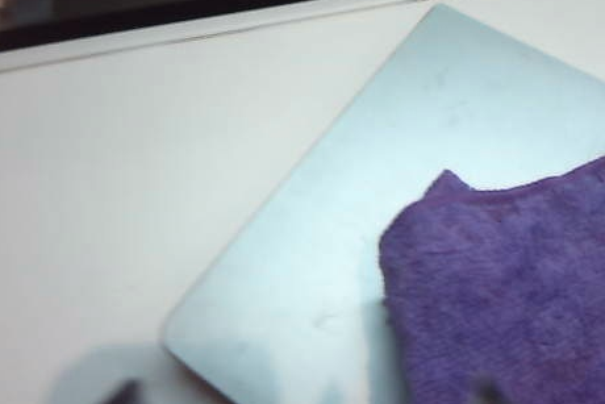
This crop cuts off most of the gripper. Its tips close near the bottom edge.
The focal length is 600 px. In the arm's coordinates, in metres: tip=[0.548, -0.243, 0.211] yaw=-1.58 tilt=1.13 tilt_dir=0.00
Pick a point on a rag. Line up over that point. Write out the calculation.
Rag: pixel (564, 304)
Spot straight below the gripper: below the picture
Gap right in the picture ~ 0.075 m
Gap up in the picture ~ 0.056 m
Picture right, in the arm's axes = (cos(yaw), sin(yaw)) = (cos(-1.58), sin(-1.58)) = (-0.009, -1.000)
Picture up, in the arm's axes = (-sin(yaw), cos(yaw)) = (1.000, -0.009)
Move = gap right * picture right + gap up * picture up = 0.075 * (-0.009, -1.000) + 0.056 * (1.000, -0.009) = (0.055, -0.076) m
Goal = tip + move = (0.548, -0.243) + (0.055, -0.076) = (0.603, -0.319) m
Distance to move = sqrt(0.055**2 + (-0.076)**2) = 0.094 m
Already lined up (within 0.02 m)? 0.094 >= 0.02, so no
